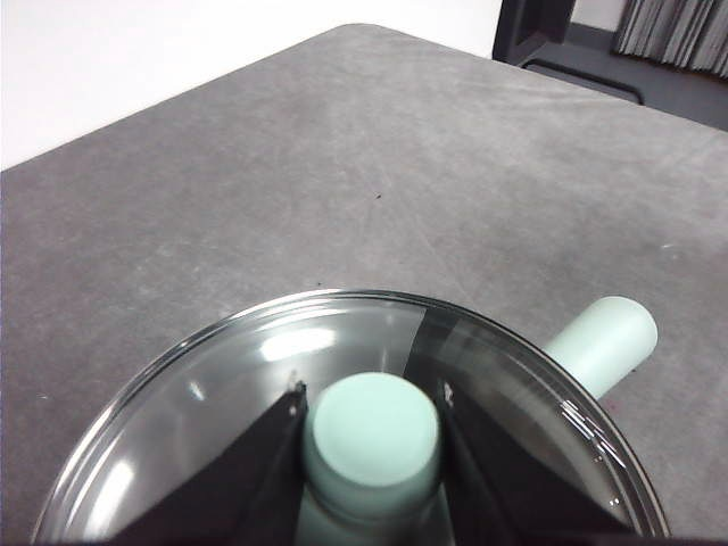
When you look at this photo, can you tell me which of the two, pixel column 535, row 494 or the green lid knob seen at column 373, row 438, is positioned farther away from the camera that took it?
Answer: green lid knob seen at column 373, row 438
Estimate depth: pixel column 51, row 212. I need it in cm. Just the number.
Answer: 43.4
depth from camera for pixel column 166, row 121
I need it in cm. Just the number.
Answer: 55.1
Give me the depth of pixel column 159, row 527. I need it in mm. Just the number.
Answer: 71
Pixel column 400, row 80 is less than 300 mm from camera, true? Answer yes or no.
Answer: No.
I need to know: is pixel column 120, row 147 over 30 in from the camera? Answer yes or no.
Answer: No.
